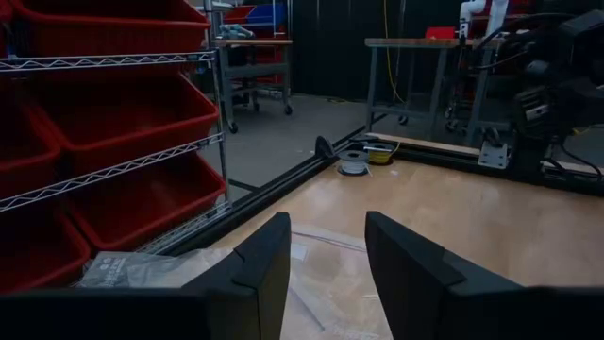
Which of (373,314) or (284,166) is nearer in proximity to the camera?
(373,314)

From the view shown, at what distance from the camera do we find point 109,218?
1073 millimetres

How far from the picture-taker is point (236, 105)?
457.8 cm

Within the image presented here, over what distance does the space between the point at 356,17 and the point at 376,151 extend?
13.631 feet

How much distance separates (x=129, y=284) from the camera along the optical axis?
1.059ft

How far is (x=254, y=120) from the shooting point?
384.1 cm

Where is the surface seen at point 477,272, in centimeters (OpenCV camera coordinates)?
(3.7, 2.1, 6.5)

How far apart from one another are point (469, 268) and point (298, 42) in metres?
5.202

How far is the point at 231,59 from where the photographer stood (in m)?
3.605

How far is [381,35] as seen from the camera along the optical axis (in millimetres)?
4113

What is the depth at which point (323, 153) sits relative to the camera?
2.302ft

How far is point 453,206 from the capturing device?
51.3 cm

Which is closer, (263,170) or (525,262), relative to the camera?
(525,262)

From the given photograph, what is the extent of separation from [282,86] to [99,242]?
342.1 centimetres

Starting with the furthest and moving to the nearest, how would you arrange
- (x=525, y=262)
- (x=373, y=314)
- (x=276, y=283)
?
1. (x=525, y=262)
2. (x=373, y=314)
3. (x=276, y=283)

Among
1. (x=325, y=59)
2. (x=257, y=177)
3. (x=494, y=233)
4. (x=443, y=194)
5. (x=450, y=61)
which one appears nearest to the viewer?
(x=494, y=233)

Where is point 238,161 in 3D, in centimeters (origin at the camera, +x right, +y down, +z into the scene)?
(-56.3, -10.2, 261.2)

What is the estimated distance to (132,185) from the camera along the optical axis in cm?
121.5

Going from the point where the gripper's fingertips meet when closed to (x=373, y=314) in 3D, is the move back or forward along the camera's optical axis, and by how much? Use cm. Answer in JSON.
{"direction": "forward", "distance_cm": 19.8}

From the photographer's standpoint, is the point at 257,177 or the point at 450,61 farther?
the point at 450,61

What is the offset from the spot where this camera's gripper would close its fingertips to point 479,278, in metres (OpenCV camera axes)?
(0.026, 0.003, -0.047)

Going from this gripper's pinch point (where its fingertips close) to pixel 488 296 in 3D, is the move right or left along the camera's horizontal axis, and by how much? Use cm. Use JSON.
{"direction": "right", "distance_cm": 1.9}

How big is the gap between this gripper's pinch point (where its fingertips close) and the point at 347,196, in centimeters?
44.3

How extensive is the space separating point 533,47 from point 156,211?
1249 mm

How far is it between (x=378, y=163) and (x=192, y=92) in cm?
91.5

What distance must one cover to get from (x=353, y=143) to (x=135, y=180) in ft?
3.095

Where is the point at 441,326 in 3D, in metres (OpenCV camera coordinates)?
(0.028, 0.031, 0.061)
